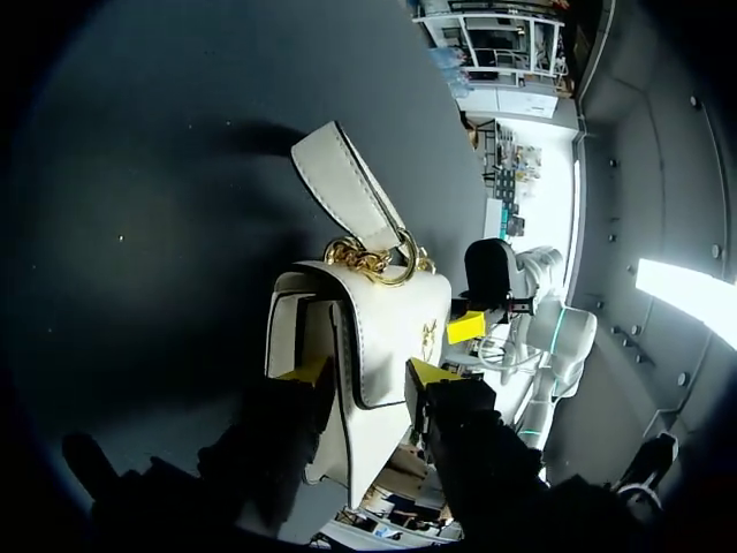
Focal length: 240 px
> camera to the spot at pixel x=263, y=144 distance pls
[A] 25.4 centimetres
[B] 9.1 centimetres
[C] 15.2 centimetres
B
> camera to the bag located at x=381, y=335 distance pls
[A] 22.2 centimetres
[B] 2.9 centimetres
[C] 11.2 centimetres
[D] 5.7 centimetres
C
> camera to the spot at pixel x=336, y=336 distance pls
[A] 5.4 centimetres
[B] 16.9 centimetres
[C] 29.9 centimetres
[D] 9.5 centimetres
D
> camera to the spot at pixel x=530, y=168 distance pls
[A] 885.0 centimetres
[B] 420.8 centimetres
[C] 1861.1 centimetres
B
> camera to the spot at pixel x=437, y=212 distance pls
[A] 141.4 centimetres
[B] 69.2 centimetres
[C] 33.9 centimetres
C
> camera to the spot at pixel x=532, y=116 distance pls
[A] 112.6 centimetres
[B] 157.8 centimetres
[C] 221.1 centimetres
[D] 309.7 centimetres
D
> distance camera the spot at pixel x=309, y=274
[A] 19.1 centimetres
[B] 10.5 centimetres
B
